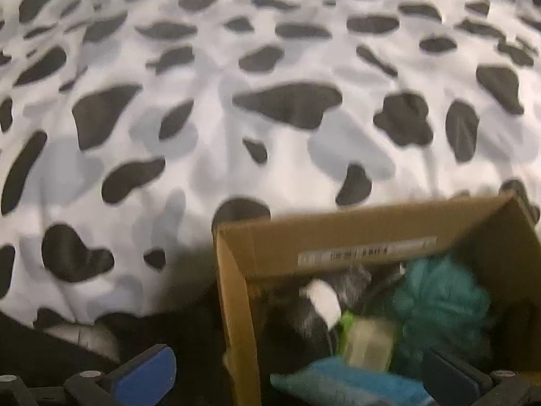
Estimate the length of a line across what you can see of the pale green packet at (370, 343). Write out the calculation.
Real size ≈ 5.1 cm
Opposite edges: (340, 337), (393, 348)
Apparent size = √((393 − 340)² + (348 − 337)²) = 54 px
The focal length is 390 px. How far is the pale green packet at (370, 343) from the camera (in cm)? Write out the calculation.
Distance = focal length × real size ÷ apparent size = 390 × 5.1 ÷ 54 = 36.8 cm
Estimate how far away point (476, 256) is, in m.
0.368
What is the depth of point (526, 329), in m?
0.304
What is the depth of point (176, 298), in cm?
36.8
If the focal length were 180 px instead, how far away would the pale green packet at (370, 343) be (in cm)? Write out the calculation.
Distance = focal length × real size ÷ apparent size = 180 × 5.1 ÷ 54 = 17.0 cm
